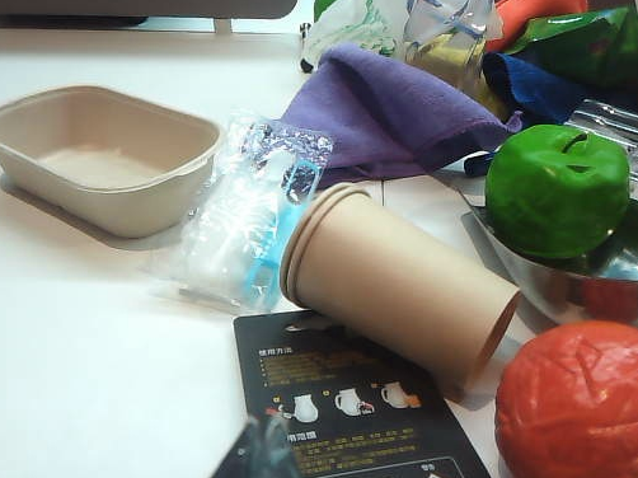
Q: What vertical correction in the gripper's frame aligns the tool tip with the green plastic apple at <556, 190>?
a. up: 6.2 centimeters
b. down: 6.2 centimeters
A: b. down: 6.2 centimeters
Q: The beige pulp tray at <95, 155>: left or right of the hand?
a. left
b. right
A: a. left
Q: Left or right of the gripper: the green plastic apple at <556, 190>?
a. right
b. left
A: a. right
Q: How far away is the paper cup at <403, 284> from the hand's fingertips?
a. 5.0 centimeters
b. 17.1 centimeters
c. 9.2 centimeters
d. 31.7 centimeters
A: b. 17.1 centimeters
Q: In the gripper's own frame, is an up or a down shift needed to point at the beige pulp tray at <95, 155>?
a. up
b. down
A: b. down
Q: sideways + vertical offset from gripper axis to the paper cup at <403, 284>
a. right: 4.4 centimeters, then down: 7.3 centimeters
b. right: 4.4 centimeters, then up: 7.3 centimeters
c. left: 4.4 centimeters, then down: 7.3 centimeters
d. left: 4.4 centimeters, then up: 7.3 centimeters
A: a. right: 4.4 centimeters, then down: 7.3 centimeters
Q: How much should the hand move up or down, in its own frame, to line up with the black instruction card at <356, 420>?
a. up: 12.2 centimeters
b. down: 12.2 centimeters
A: b. down: 12.2 centimeters
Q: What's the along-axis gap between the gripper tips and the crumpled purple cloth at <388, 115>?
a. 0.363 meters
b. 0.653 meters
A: a. 0.363 meters
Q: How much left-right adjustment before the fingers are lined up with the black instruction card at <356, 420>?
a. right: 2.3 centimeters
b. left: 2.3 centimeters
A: a. right: 2.3 centimeters
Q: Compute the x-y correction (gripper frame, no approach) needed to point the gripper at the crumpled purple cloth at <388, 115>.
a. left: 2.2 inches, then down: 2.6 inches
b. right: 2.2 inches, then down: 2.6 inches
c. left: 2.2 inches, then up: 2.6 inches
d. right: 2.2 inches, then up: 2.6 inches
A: b. right: 2.2 inches, then down: 2.6 inches
